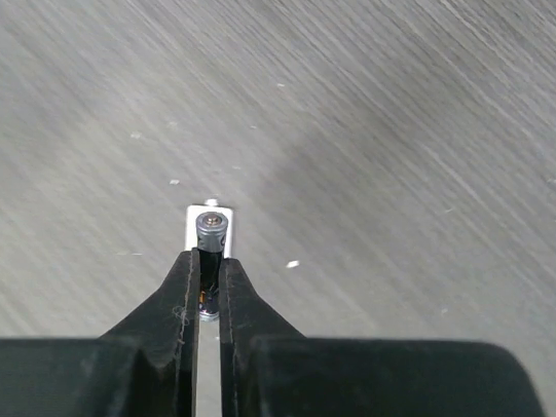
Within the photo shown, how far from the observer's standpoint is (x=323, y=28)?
9.07 inches

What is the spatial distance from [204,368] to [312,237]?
5.10 inches

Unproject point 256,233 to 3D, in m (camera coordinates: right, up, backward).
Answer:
(-0.013, -0.014, -0.248)

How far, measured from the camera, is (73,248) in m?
0.26

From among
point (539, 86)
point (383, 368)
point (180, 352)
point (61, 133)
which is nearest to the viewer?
point (383, 368)

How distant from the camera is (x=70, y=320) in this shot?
26.7 centimetres

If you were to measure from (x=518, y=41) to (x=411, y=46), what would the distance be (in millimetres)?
47

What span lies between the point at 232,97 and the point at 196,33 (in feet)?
0.13

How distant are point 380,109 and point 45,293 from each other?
0.23 metres

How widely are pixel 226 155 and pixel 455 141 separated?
11.6 cm

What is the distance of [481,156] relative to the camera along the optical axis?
0.23m

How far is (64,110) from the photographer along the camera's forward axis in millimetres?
248

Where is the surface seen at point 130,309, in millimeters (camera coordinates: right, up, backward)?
(-91, -62, -262)

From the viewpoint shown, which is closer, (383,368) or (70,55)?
(383,368)

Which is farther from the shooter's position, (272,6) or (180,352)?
(272,6)

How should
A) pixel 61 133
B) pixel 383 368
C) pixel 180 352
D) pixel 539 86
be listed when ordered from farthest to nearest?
pixel 61 133
pixel 539 86
pixel 180 352
pixel 383 368

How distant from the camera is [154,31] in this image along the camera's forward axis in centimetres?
23.7

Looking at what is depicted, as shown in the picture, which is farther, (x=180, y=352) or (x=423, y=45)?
(x=423, y=45)

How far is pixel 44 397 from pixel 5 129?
277 mm

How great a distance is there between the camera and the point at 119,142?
24.8cm

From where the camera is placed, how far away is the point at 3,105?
0.25 m

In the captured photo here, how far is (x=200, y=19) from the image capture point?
0.23 metres

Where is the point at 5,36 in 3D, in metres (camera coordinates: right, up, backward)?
(-0.161, 0.103, -0.245)
